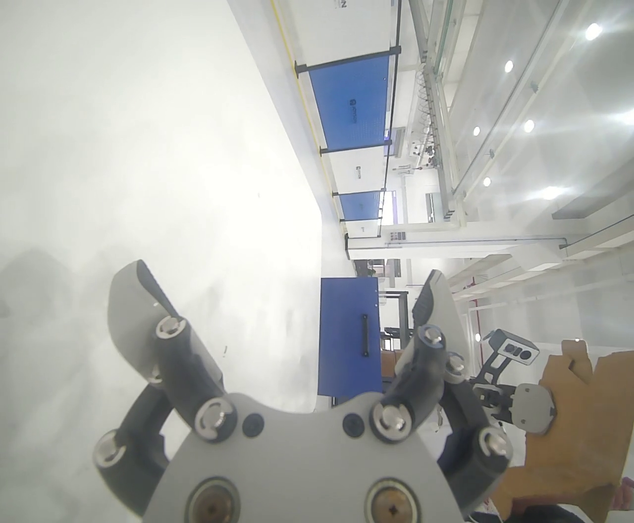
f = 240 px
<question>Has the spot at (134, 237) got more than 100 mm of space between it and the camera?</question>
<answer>Yes</answer>
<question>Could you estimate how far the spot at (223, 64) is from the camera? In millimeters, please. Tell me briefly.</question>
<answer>In this image, the depth of the spot at (223, 64) is roughly 253 mm.</answer>
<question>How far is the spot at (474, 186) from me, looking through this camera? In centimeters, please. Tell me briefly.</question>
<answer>The spot at (474, 186) appears at a camera distance of 556.2 cm.</answer>
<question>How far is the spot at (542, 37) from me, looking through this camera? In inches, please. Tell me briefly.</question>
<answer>The spot at (542, 37) is at a depth of 114.4 in.</answer>
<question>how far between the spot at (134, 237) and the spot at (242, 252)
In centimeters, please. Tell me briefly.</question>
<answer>The straight-line distance between the spot at (134, 237) and the spot at (242, 252) is 14.3 cm.</answer>
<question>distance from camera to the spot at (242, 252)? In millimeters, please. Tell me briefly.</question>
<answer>Looking through the camera, the spot at (242, 252) is about 293 mm away.</answer>
